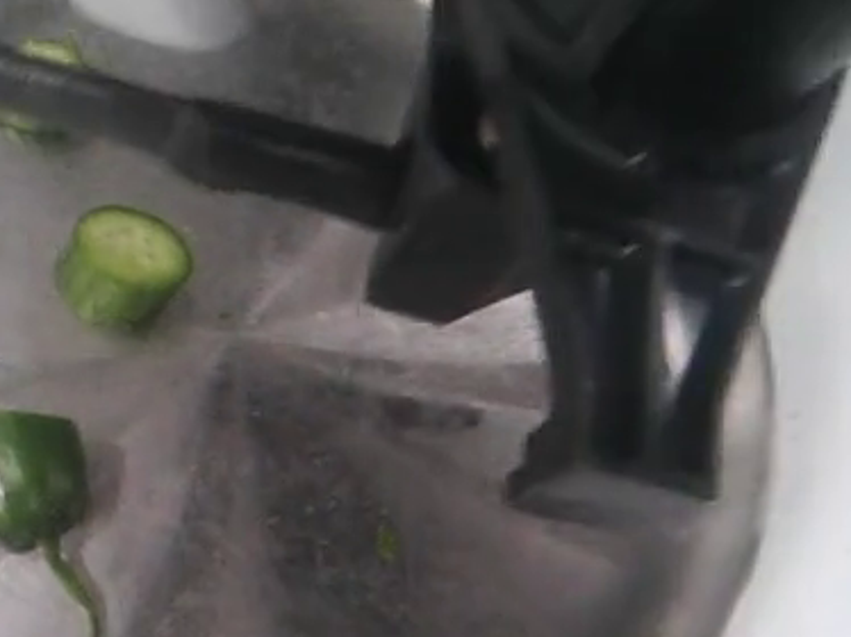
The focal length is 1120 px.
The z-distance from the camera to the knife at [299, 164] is 18 cm.
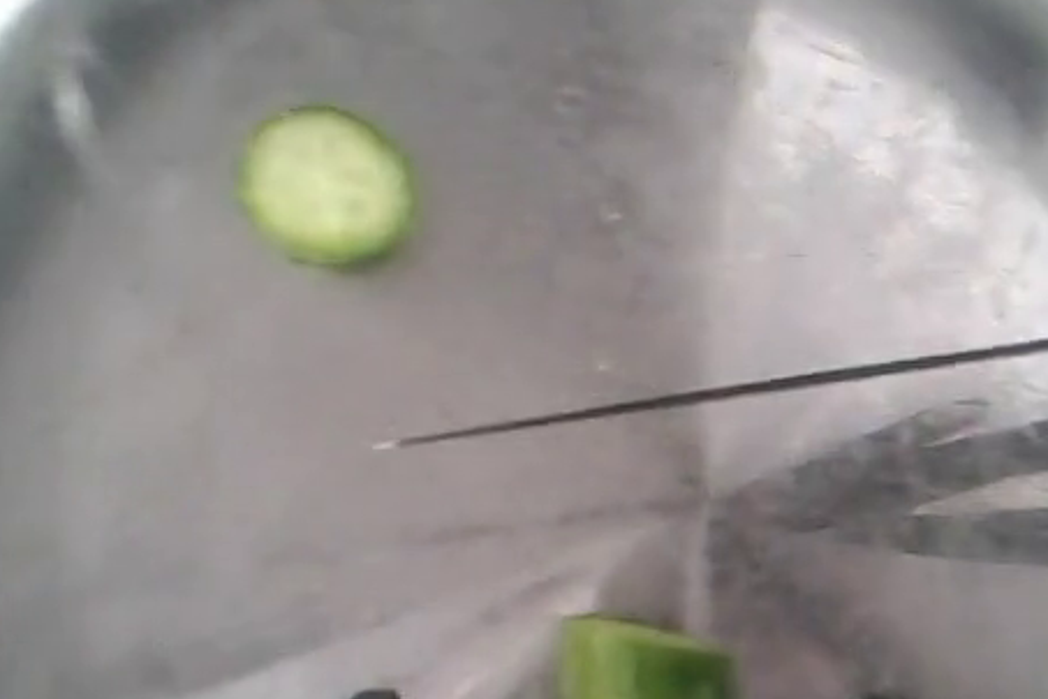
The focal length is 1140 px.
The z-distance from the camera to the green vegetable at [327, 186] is 19 cm.
